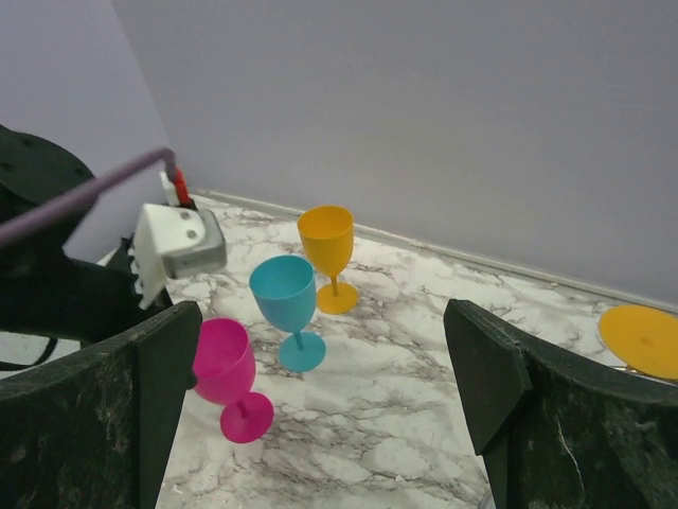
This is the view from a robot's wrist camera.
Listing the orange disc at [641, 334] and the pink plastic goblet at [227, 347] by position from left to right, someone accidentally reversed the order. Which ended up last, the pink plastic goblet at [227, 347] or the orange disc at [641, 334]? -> the pink plastic goblet
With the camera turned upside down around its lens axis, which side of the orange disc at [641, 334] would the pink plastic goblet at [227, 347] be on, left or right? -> right
